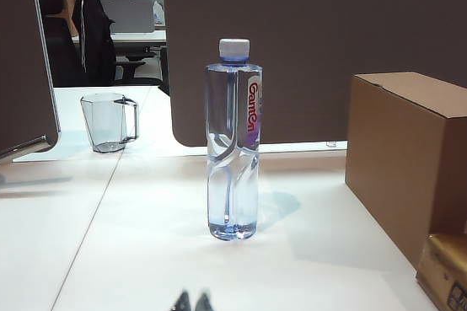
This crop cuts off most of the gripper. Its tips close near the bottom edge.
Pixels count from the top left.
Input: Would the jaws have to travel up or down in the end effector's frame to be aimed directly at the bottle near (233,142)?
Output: down
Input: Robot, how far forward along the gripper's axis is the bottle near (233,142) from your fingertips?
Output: 12.3 inches
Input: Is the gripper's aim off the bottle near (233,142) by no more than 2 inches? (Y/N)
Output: N
